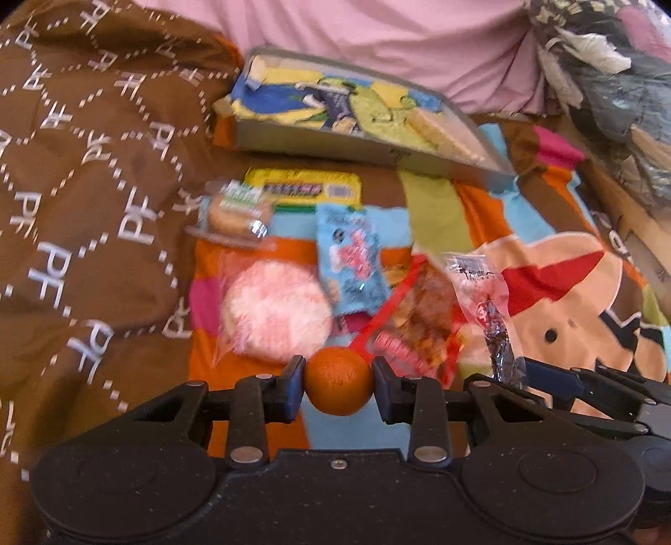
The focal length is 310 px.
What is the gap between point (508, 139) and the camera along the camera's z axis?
0.393m

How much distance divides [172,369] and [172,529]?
0.137m

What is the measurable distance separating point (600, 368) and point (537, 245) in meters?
0.177

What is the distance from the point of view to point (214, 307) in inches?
7.77

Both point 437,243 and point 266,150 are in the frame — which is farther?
point 437,243

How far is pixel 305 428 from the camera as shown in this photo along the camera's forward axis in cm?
16.8

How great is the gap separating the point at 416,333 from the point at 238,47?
444mm

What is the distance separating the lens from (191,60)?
9.49 inches

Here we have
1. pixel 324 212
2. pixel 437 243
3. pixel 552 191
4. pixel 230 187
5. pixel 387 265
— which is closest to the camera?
pixel 230 187

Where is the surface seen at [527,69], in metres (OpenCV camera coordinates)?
(0.403, -0.468, 0.452)

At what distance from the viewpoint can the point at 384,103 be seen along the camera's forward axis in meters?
0.418

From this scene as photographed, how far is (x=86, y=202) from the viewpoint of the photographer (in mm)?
143

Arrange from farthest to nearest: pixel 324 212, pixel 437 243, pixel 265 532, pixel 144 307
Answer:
pixel 437 243
pixel 324 212
pixel 144 307
pixel 265 532

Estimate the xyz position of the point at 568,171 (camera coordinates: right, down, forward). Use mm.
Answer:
(373, -190, 382)

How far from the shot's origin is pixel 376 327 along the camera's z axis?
0.221 meters

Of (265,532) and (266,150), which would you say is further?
(266,150)

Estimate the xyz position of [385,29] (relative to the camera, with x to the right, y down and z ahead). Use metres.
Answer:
(0.076, -0.421, 0.375)

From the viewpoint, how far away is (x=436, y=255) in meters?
0.297

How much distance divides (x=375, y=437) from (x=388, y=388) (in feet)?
0.263

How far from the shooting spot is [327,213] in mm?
237

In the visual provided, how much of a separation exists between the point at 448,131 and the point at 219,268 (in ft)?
1.107

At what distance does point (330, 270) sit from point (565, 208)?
0.360 metres

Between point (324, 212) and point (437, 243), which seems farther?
point (437, 243)
